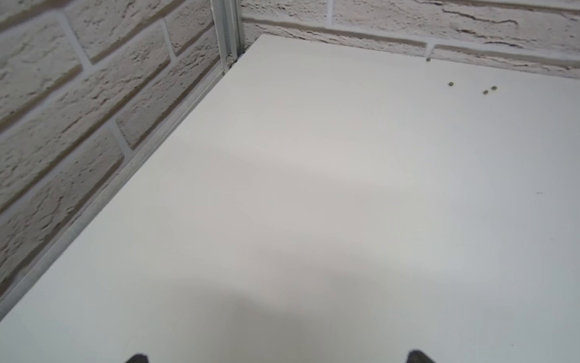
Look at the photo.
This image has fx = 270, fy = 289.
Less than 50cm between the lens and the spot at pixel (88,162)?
Yep.
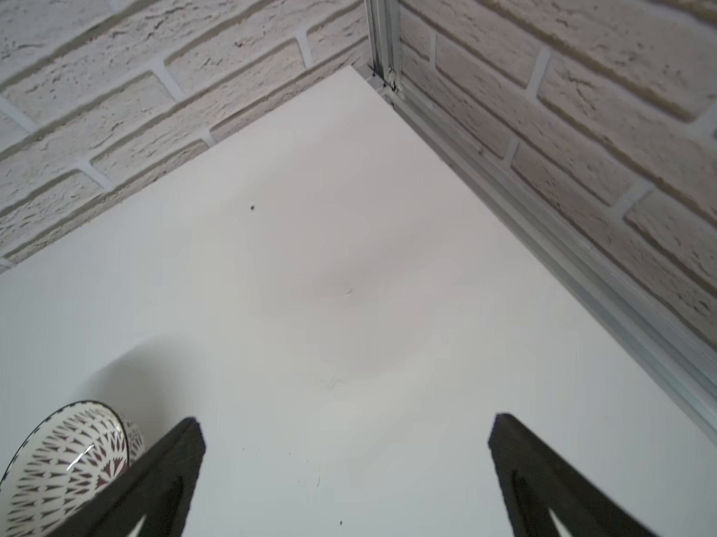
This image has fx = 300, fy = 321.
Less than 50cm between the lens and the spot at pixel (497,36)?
Yep.
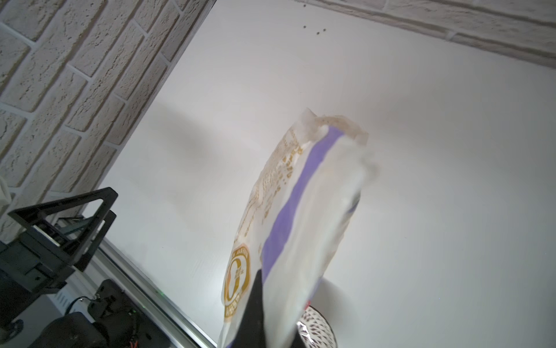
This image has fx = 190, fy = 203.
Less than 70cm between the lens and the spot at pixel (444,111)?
Yep.
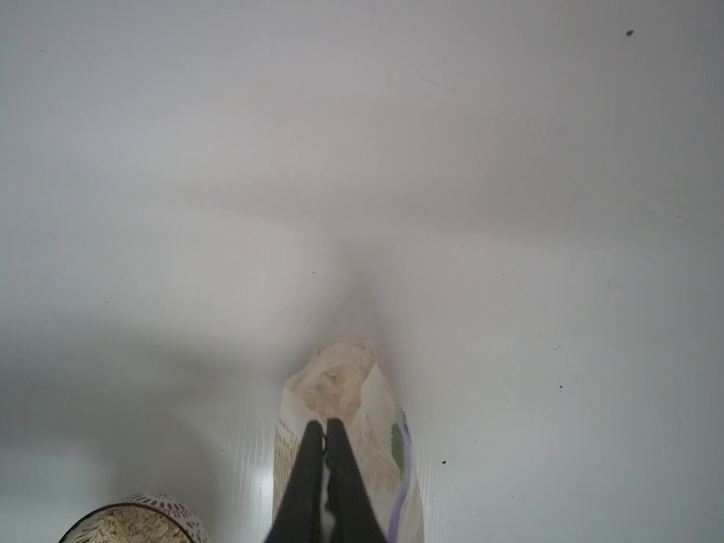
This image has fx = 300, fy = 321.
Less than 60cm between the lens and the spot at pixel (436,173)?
Yep.
